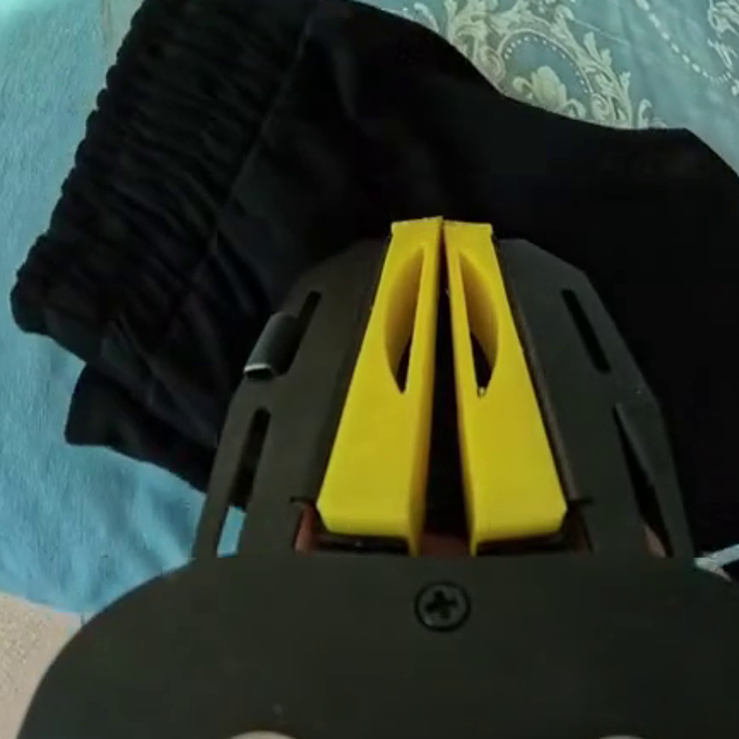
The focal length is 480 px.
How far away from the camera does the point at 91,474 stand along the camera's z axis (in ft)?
0.879

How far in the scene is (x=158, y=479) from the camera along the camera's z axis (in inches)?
10.89

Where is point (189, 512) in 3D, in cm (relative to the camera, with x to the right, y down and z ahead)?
(-10.6, 8.7, 27.7)

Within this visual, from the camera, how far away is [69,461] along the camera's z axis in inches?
10.42

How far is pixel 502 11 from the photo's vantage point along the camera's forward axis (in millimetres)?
362

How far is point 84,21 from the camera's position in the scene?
0.266 m

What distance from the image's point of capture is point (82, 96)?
0.268 m

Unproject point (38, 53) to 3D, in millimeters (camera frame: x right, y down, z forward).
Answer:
(-256, -204, 257)

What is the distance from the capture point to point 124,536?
271 millimetres

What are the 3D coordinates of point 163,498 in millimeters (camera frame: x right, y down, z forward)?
(-121, 80, 275)

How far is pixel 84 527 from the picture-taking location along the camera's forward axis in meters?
0.266

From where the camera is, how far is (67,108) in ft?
0.870

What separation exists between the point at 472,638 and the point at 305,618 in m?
0.020
